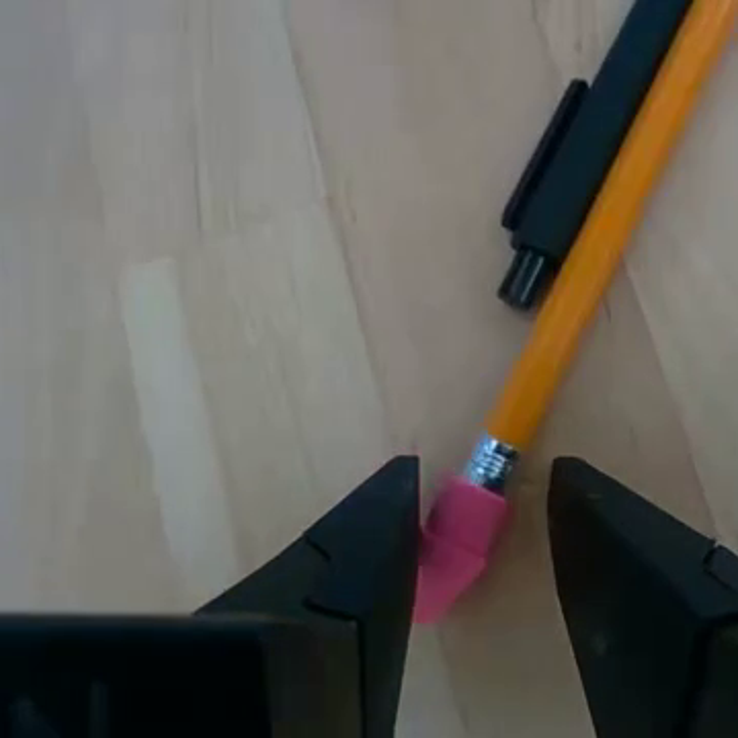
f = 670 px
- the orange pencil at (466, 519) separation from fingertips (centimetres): 0.6
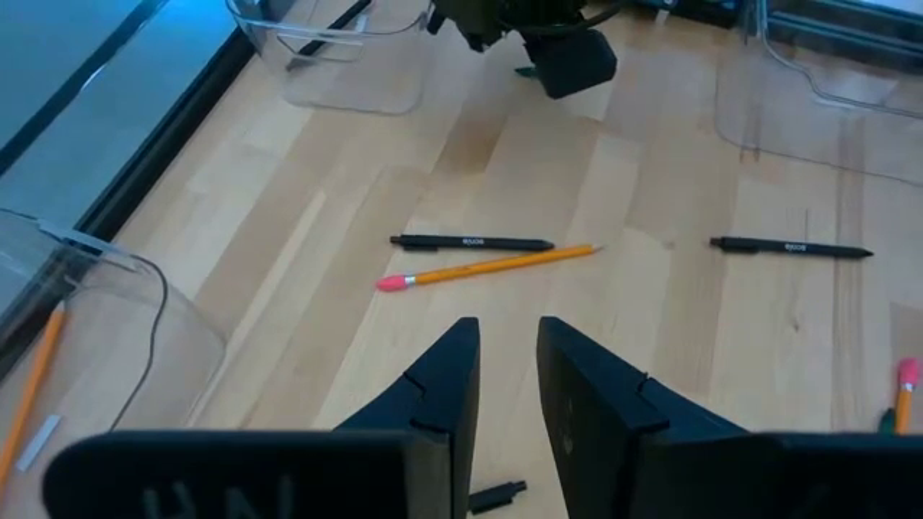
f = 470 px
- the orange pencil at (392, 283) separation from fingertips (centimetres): 29.7
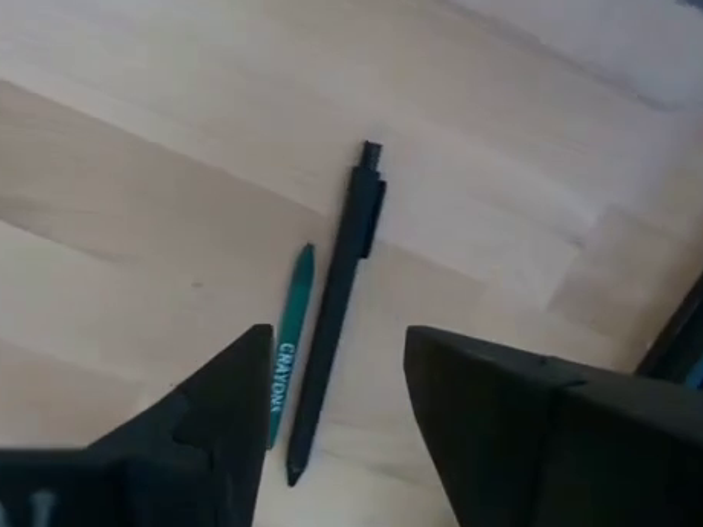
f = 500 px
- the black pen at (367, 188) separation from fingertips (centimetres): 8.1
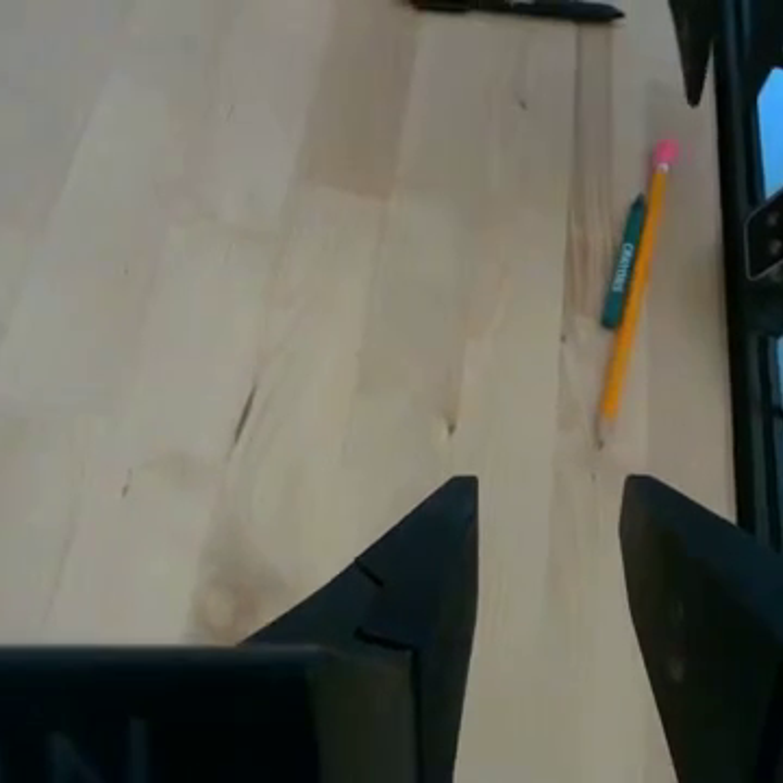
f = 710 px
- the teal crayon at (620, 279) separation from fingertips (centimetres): 27.9
